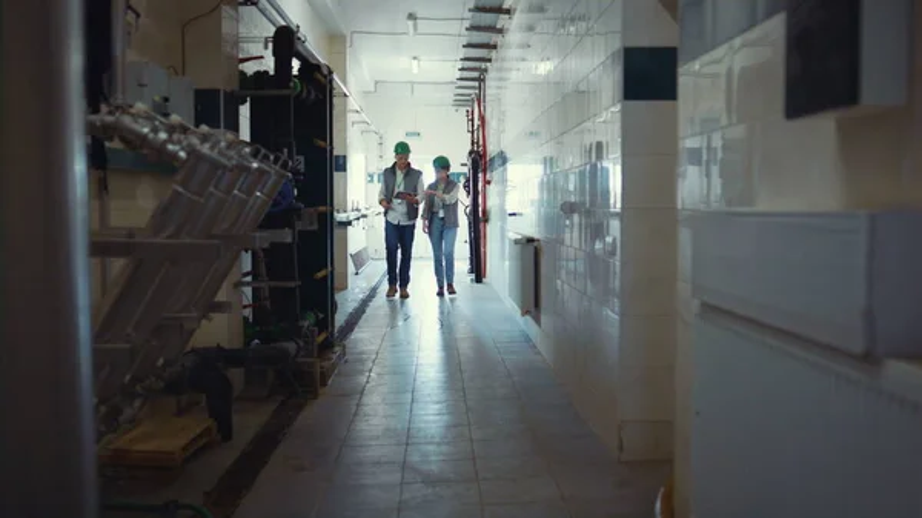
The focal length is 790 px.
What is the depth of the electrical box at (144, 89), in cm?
322.1
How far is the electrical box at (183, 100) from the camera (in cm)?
364.3
